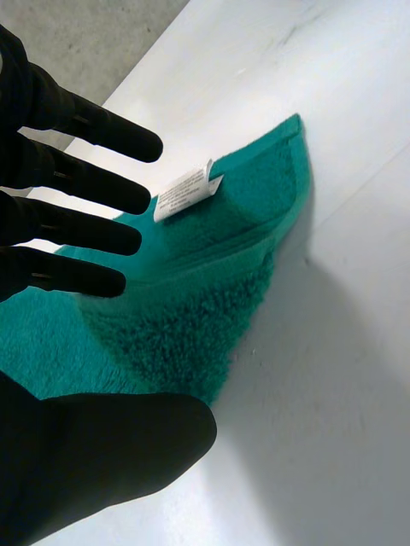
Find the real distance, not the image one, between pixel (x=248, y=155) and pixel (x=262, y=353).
0.125m
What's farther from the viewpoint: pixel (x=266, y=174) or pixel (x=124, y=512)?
Pixel (x=266, y=174)
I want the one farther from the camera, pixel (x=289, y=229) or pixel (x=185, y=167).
Pixel (x=185, y=167)
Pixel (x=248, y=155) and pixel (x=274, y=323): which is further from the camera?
Pixel (x=248, y=155)
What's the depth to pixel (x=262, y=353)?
0.144m
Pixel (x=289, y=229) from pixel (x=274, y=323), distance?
0.046m
